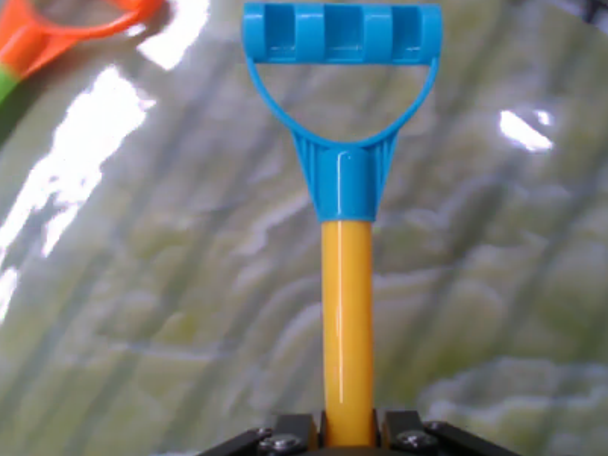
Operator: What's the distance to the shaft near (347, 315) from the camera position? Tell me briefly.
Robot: The shaft near (347, 315) lies at roughly 15.8 cm from the camera.
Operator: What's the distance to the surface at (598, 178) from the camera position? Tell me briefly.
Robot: The surface at (598, 178) lies at roughly 35.3 cm from the camera.
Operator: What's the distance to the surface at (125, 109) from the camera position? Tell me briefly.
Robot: The surface at (125, 109) lies at roughly 37.6 cm from the camera.
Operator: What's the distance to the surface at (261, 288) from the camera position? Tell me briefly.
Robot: The surface at (261, 288) lies at roughly 36.0 cm from the camera.
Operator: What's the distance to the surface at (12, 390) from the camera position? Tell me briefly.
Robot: The surface at (12, 390) lies at roughly 36.4 cm from the camera.
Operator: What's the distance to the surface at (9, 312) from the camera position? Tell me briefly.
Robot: The surface at (9, 312) lies at roughly 36.9 cm from the camera.
